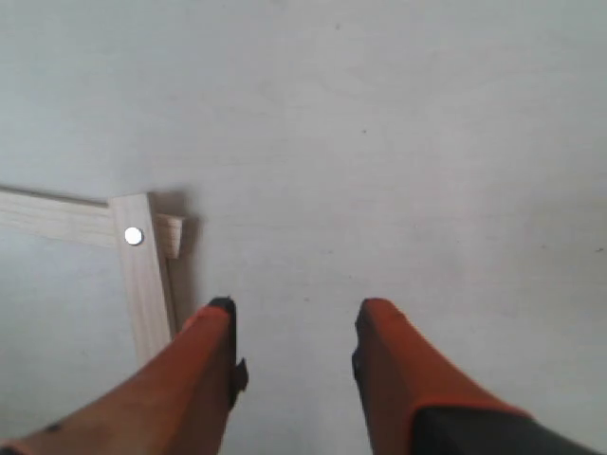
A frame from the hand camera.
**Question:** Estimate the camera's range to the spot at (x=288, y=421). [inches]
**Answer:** About 8.4 inches.

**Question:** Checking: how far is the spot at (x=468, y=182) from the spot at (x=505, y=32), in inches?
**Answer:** About 2.4 inches.

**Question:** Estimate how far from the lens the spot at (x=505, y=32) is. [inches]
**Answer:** About 7.4 inches.

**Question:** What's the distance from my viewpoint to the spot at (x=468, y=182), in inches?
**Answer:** About 7.7 inches.

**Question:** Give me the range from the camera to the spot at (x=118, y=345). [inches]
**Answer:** About 8.6 inches.

